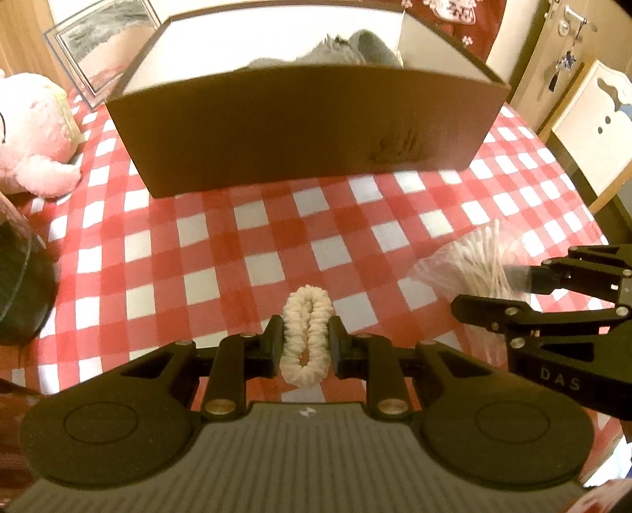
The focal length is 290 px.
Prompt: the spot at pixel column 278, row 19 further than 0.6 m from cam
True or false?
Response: false

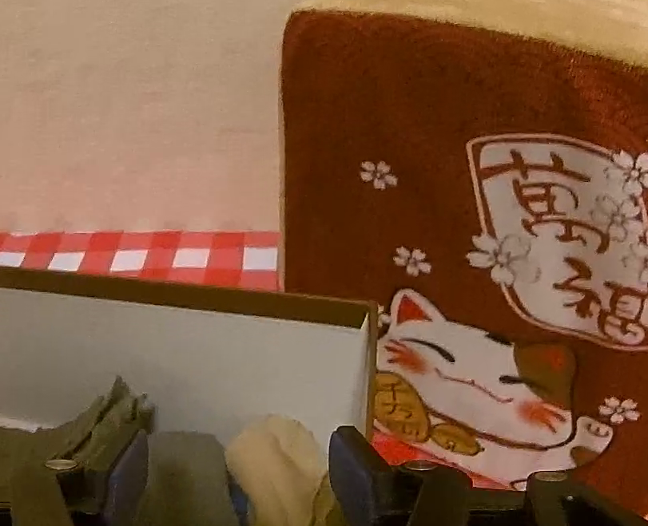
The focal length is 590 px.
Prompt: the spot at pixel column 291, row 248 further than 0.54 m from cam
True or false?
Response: false

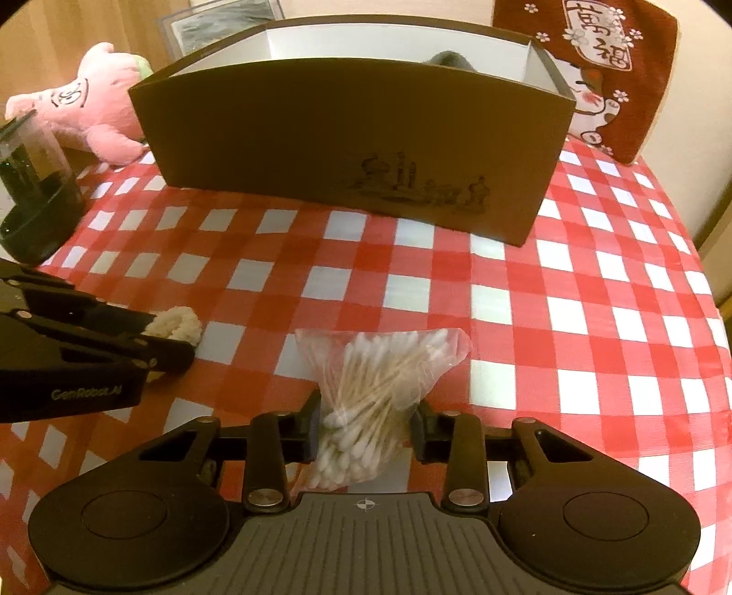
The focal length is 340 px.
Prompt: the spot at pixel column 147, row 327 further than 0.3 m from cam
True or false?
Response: false

